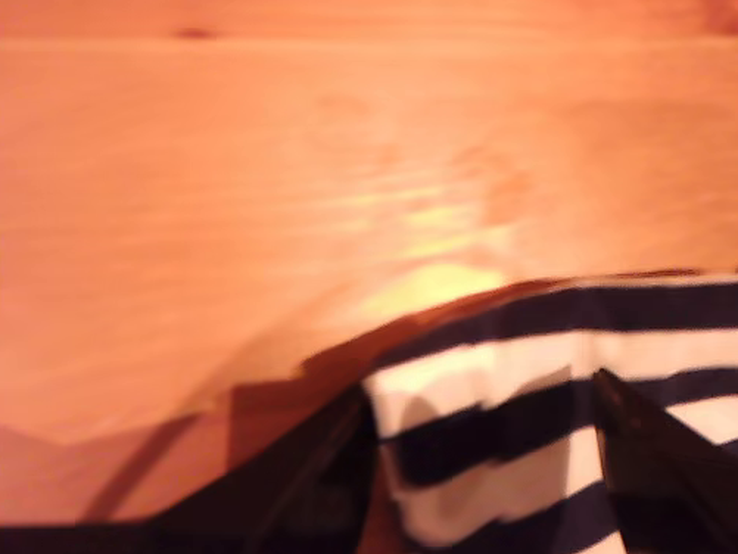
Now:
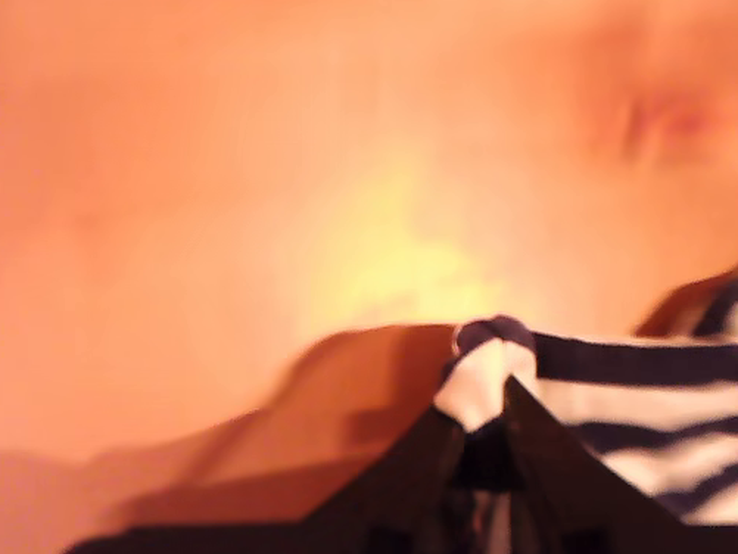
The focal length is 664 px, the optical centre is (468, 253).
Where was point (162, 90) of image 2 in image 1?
out of view
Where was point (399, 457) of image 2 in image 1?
on the gripper
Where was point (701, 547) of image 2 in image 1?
on the gripper
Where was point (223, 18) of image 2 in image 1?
out of view
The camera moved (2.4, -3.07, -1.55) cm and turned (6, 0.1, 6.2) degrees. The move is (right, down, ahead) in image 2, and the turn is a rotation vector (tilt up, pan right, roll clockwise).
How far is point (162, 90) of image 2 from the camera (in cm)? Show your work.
In image 1: out of view, so can't triangulate
Depth by eye ≈ 16.3 cm
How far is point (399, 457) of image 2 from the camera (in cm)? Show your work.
In image 1: it moves with the camera, so can't triangulate
Depth by eye ≈ 9.6 cm
